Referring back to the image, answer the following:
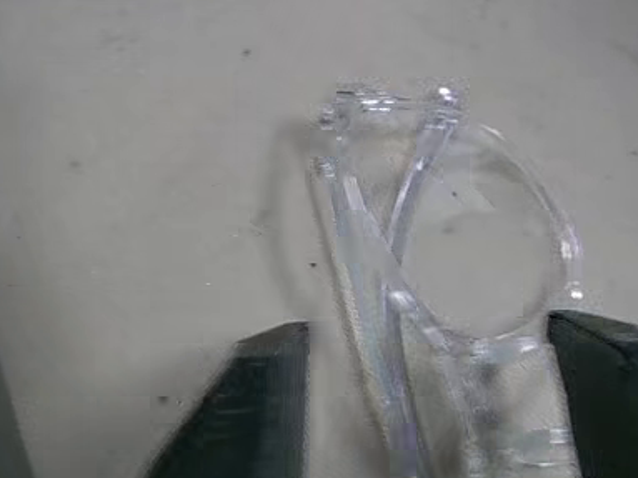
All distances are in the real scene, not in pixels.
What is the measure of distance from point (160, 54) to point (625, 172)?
0.10 meters

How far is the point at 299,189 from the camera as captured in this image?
0.13m

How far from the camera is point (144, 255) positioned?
12.9 cm

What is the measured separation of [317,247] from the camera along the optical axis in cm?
12.8

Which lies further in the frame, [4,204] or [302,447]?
[4,204]

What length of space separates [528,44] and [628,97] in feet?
0.08

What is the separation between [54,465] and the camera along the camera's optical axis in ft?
0.36

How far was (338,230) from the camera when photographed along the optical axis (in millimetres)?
129

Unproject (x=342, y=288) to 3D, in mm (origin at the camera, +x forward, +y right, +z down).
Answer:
(124, 5, 9)

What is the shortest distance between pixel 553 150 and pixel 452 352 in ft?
0.17

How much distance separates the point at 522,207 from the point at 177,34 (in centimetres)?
8.6

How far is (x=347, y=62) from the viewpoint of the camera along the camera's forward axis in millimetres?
147

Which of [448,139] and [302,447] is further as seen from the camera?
[448,139]

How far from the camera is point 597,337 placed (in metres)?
0.09

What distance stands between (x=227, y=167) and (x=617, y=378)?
0.285 ft

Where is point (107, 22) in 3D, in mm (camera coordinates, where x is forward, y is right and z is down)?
(155, -48, -50)

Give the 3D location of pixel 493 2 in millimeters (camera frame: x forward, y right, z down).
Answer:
(151, 40, -55)

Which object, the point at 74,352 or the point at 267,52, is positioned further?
the point at 267,52

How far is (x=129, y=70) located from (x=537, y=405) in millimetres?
110

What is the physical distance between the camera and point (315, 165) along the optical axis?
13.6 cm

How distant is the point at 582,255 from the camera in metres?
0.12
